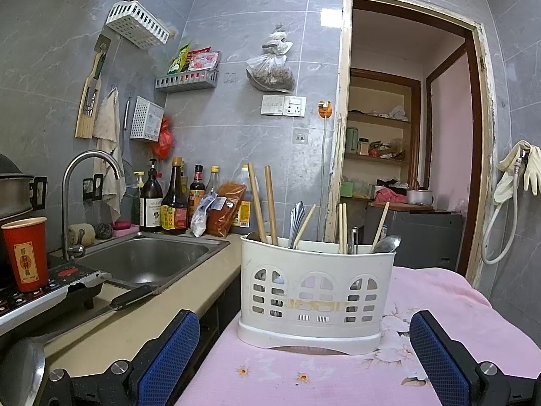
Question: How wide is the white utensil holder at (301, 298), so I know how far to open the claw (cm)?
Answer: about 17.1cm

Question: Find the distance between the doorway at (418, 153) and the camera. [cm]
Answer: about 201.6cm

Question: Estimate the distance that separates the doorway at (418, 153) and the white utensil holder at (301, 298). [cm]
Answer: about 217.5cm

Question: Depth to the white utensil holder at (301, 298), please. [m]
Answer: about 0.277m

